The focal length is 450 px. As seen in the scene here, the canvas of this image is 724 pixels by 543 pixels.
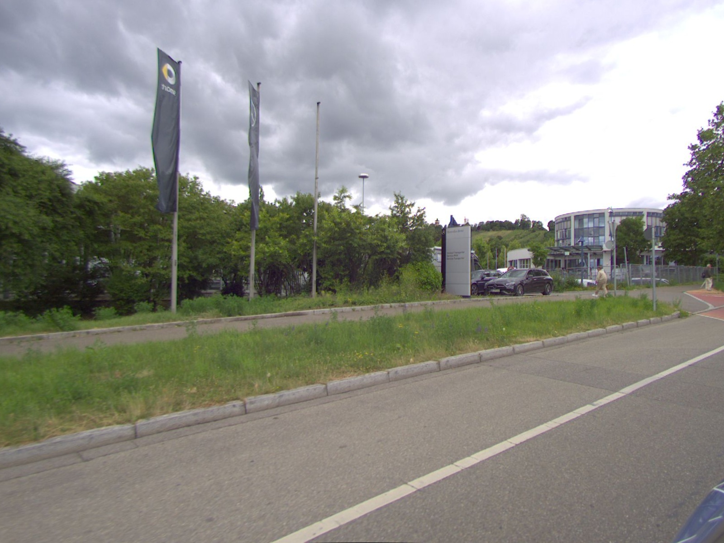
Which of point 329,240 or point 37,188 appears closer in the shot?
point 37,188

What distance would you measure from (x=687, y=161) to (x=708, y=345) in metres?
37.6

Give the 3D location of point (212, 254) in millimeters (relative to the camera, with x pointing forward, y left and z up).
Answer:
(17561, 5805, 648)

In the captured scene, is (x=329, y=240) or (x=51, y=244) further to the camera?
(x=329, y=240)

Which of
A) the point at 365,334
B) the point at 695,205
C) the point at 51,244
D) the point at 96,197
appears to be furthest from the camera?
the point at 695,205

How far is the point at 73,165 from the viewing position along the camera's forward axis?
583 inches

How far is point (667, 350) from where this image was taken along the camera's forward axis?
8397mm

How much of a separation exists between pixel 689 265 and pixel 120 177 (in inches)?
1902

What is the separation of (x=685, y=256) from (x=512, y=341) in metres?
52.9

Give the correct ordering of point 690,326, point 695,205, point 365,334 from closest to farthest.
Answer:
1. point 365,334
2. point 690,326
3. point 695,205

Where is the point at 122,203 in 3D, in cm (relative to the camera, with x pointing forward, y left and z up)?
(1642, 871, 238)

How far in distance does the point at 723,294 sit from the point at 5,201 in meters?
32.2

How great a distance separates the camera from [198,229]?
16.9 meters

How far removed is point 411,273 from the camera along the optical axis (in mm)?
17953

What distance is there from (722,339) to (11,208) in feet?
55.9

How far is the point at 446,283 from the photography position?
67.8 ft

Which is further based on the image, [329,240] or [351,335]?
[329,240]

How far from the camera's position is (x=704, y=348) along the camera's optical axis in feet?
28.1

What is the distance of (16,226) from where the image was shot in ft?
36.8

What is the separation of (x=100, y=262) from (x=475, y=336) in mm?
15282

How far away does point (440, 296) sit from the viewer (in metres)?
18.1

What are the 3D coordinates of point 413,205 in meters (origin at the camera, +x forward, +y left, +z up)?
(19.69, -2.26, 2.81)

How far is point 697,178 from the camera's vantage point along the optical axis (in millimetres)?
38287
